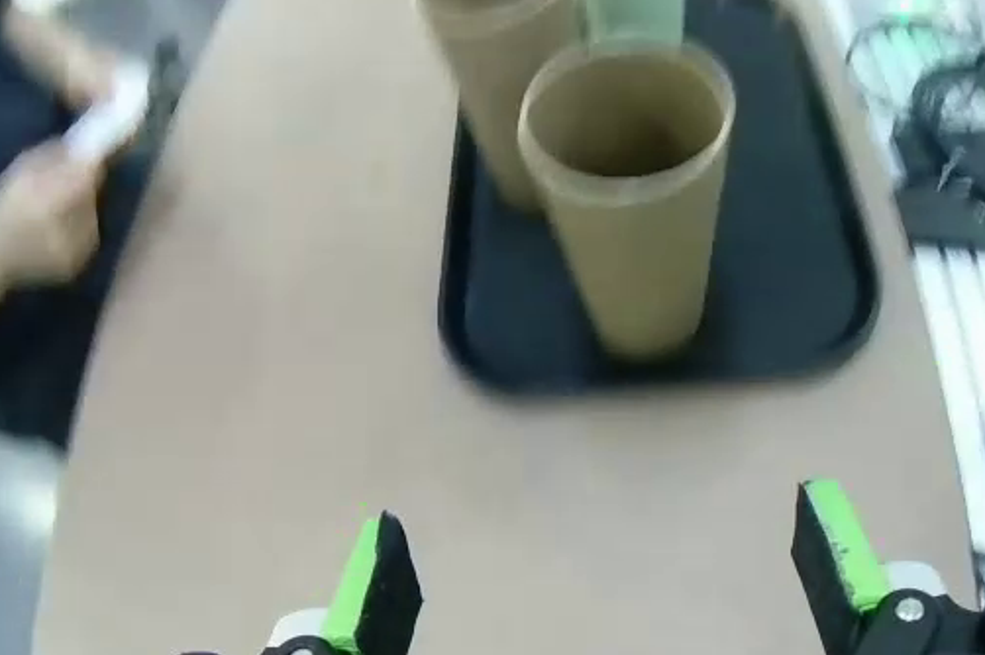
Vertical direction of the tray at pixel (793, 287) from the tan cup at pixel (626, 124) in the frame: down
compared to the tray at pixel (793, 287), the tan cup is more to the left in this shot.
